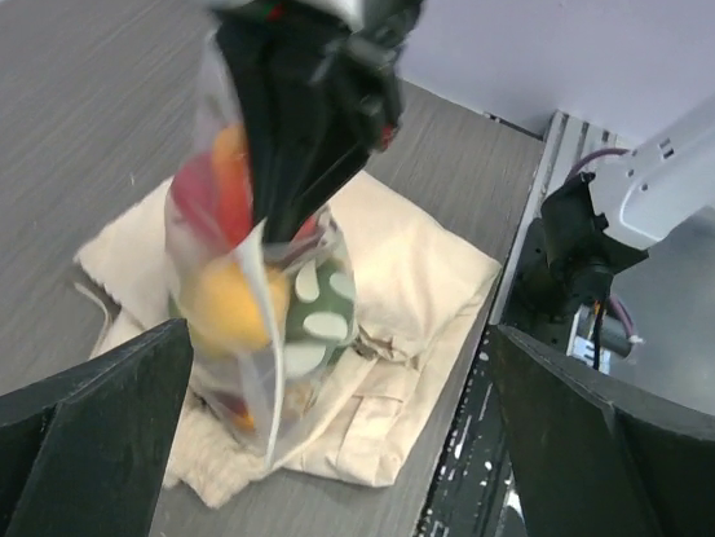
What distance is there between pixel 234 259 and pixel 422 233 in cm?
26.9

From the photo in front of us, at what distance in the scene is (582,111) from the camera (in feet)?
2.31

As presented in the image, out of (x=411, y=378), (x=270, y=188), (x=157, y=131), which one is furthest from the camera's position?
(x=157, y=131)

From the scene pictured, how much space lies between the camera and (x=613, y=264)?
16.64 inches

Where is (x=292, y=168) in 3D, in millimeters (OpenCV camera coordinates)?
(-30, -46, 236)

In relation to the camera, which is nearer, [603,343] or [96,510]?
[96,510]

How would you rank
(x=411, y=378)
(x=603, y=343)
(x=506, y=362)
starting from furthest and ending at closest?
(x=603, y=343), (x=411, y=378), (x=506, y=362)

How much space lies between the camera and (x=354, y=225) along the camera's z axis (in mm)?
511

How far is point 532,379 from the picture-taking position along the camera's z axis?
0.12m

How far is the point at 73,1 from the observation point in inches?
25.84

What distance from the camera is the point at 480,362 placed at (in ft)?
1.61

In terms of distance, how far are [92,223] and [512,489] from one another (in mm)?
462

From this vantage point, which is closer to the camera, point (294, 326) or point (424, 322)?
point (294, 326)

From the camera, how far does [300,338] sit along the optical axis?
30.6cm

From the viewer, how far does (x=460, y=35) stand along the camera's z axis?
27.09 inches

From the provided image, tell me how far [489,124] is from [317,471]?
0.50m

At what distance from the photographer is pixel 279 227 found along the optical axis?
0.26m

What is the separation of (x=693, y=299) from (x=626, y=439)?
1.999 feet

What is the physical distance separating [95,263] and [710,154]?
0.49 metres

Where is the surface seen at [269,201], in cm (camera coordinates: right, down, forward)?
(-4.4, -3.3, 25.1)

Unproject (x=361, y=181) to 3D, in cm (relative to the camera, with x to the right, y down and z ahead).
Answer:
(0.4, -9.2, 54.4)

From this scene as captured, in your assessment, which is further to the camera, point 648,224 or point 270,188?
point 648,224

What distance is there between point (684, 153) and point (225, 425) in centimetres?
37.6
